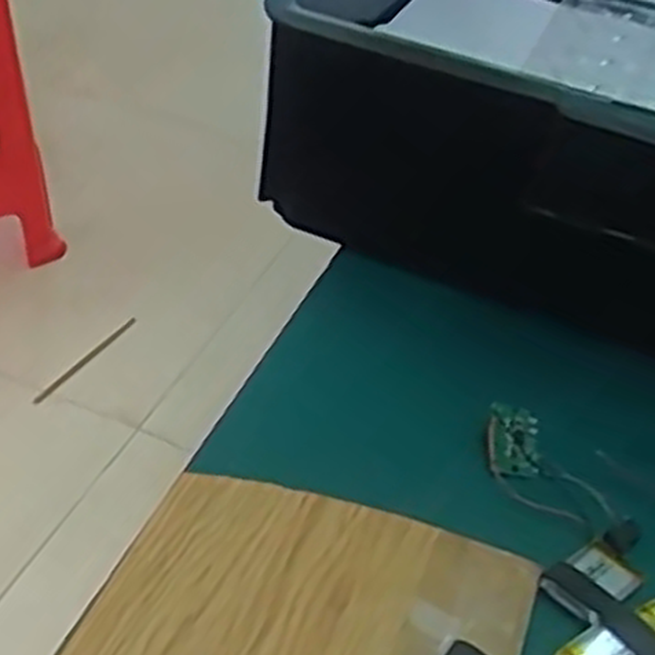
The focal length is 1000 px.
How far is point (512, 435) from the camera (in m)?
0.355
